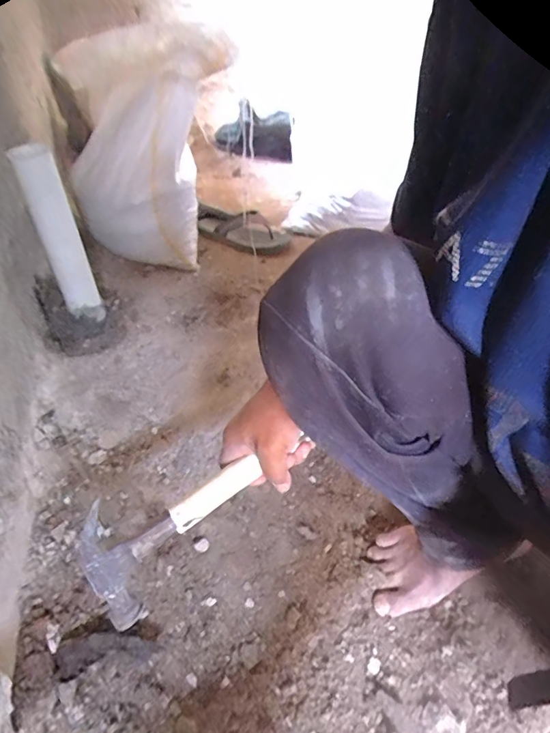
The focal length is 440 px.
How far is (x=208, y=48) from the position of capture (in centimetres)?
67.7

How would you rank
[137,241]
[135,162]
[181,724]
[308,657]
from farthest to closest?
[137,241], [135,162], [308,657], [181,724]

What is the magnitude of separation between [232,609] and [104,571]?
0.695 feet

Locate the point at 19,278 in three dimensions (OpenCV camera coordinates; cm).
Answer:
(-39.6, -13.7, 67.8)

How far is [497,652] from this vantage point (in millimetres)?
493

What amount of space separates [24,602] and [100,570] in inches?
7.70

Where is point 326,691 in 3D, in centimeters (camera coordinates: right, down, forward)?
(5.6, 35.5, 47.7)

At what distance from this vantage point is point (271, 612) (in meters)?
0.520

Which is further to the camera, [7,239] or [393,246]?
[7,239]

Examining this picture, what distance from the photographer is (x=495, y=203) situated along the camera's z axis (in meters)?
0.220

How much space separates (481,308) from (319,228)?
855mm

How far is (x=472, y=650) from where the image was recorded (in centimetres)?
50.2

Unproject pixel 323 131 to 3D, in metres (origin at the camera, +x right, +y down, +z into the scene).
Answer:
(0.133, -0.651, 1.211)

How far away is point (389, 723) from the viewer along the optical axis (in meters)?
0.448

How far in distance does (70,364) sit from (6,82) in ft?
1.438

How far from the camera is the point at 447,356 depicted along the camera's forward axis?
27.1cm

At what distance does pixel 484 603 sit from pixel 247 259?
32.03 inches

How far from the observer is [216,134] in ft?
4.356

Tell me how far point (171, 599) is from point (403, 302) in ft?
1.501

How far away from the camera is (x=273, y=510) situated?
61.3cm

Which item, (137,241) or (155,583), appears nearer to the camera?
(155,583)

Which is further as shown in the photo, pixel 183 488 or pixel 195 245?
pixel 195 245

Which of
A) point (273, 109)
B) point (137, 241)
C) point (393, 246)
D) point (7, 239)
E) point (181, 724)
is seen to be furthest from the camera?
point (273, 109)
